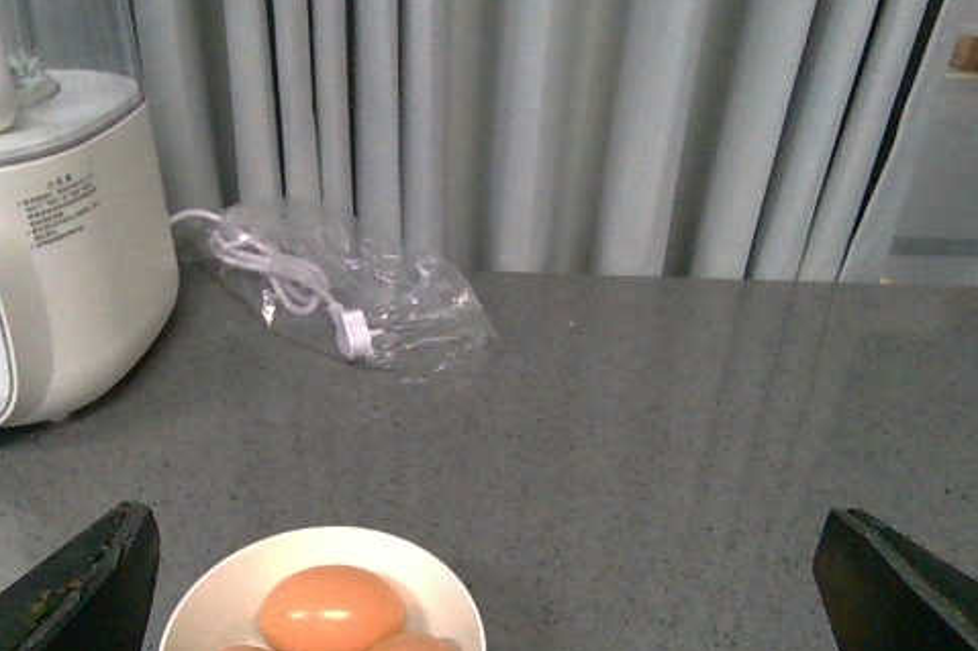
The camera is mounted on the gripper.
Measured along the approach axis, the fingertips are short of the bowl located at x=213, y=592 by 15.4 cm.
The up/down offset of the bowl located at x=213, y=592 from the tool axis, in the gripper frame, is 17.6 cm down.
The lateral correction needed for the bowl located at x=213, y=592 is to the left.
